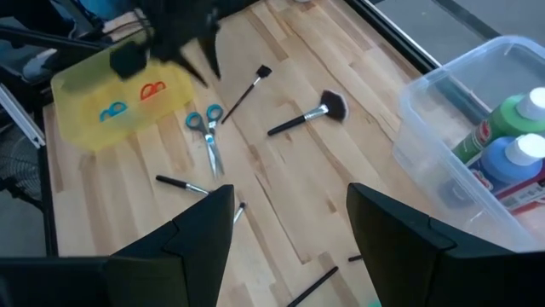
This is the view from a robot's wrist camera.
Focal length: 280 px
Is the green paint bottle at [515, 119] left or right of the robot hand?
right
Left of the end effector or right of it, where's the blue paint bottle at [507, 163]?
right
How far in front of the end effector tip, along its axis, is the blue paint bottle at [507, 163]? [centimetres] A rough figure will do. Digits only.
17
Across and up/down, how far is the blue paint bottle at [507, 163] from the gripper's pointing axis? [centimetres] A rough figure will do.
24 to the right; 5 down
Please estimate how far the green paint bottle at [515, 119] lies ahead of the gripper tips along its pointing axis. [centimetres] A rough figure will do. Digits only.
21
